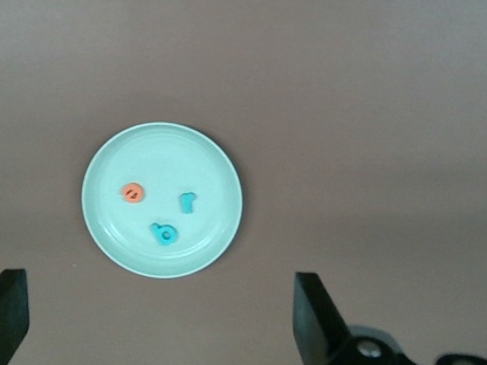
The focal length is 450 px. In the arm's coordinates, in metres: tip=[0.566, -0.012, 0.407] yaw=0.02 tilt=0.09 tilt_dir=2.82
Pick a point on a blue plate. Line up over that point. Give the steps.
Blue plate: at (172, 233)
Where the gripper would land: (210, 139)
Offset right in the image ≈ -0.050 m
Offset up in the image ≈ -0.122 m
Image right, in the arm's axes = (cos(yaw), sin(yaw)) = (cos(0.02), sin(0.02)) = (1.000, 0.020)
Image up, in the arm's axes = (-sin(yaw), cos(yaw)) = (-0.020, 1.000)
Move = offset right × image right + offset up × image up = -0.050 × (1.000, 0.020) + (-0.122) × (-0.020, 1.000) = (-0.048, -0.123) m
Goal = tip + move = (0.566, -0.012) + (-0.048, -0.123) = (0.518, -0.135) m
Length of the move = √((-0.048)² + (-0.123)²) = 0.132 m
Already lined up (within 0.02 m)? 0.132 ≥ 0.02, so no
